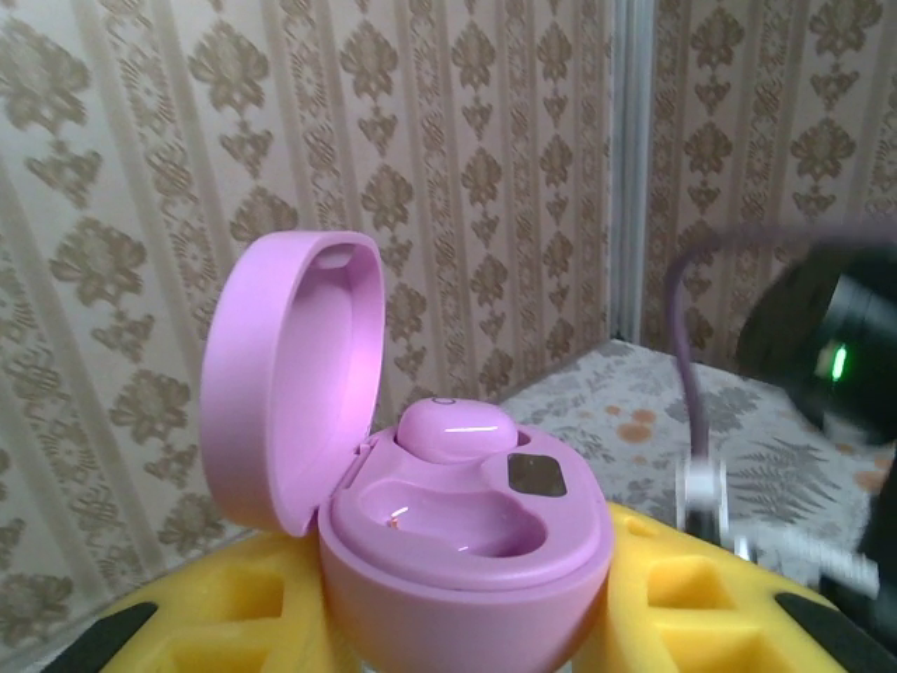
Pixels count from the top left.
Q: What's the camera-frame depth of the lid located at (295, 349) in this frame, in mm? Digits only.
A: 81
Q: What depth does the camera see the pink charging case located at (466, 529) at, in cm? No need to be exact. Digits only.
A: 7
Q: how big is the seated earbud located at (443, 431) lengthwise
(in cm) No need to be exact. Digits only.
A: 2
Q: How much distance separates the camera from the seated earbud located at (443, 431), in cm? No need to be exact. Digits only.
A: 9
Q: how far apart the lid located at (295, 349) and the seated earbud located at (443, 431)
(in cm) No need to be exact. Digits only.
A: 3
